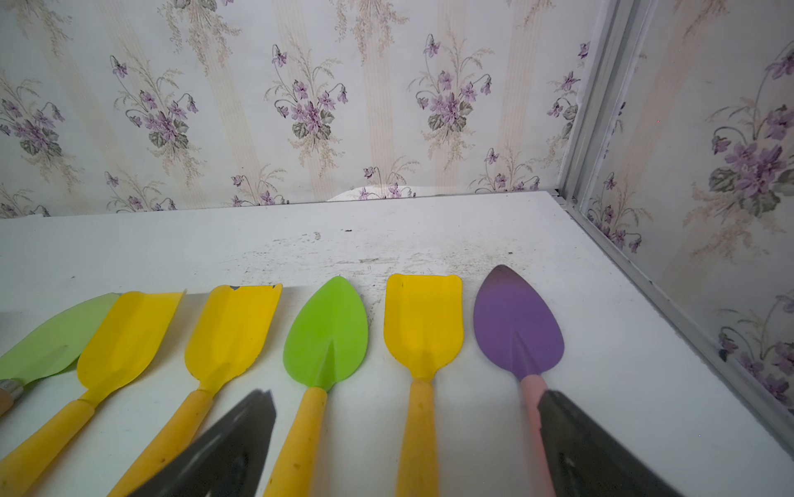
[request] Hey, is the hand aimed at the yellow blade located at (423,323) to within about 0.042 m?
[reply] no
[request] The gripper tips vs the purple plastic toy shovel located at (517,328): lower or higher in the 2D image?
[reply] lower
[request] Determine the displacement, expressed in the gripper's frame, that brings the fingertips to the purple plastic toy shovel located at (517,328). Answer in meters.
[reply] right 0.109, down 0.088, forward 0.136
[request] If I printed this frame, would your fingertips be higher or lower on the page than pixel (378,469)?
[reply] higher
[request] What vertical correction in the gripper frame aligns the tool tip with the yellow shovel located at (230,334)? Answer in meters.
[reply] down 0.092
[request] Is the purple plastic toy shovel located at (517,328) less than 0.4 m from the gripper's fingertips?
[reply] yes
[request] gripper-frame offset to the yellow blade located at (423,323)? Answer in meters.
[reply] right 0.023, down 0.084, forward 0.137
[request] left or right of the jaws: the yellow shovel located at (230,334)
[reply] left
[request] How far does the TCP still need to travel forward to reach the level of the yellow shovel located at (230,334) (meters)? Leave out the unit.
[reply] 0.131
